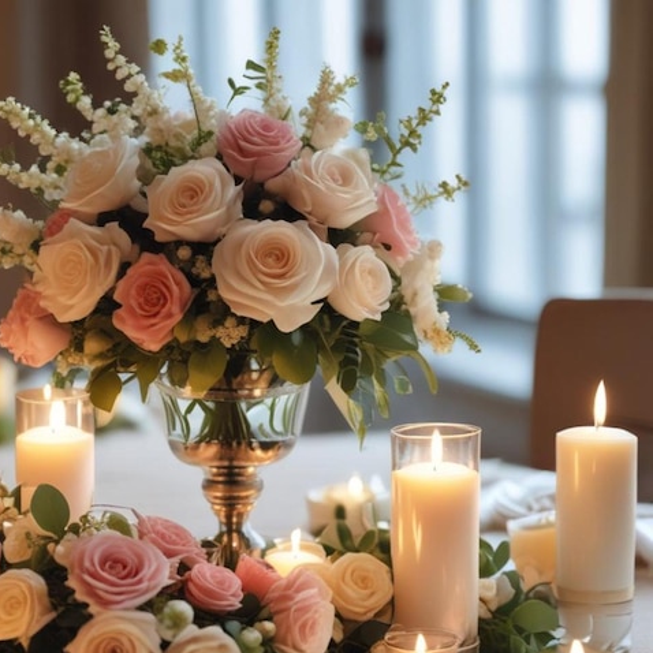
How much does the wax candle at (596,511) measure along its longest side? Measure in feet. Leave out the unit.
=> 0.6
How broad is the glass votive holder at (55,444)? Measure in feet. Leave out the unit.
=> 0.2
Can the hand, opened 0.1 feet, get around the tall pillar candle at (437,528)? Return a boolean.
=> false
